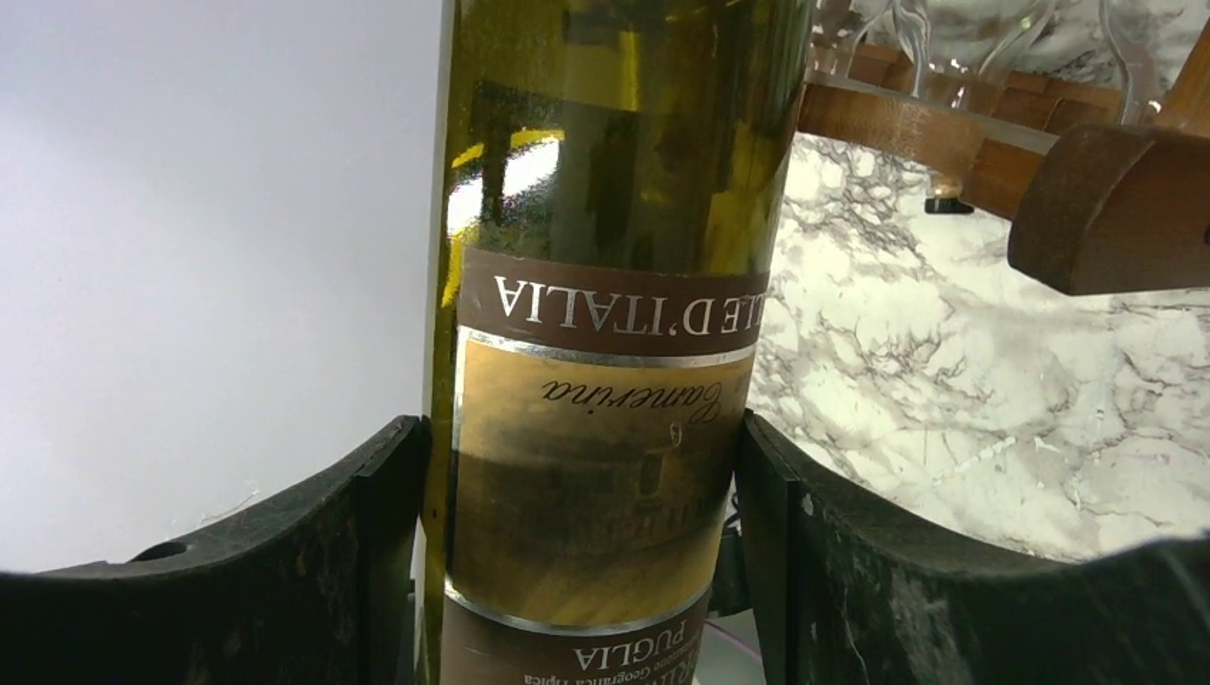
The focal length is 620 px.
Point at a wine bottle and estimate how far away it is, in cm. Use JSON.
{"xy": [624, 107], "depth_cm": 9.7}
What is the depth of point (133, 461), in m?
0.715
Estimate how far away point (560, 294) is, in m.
0.103
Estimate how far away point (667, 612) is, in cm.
12.6
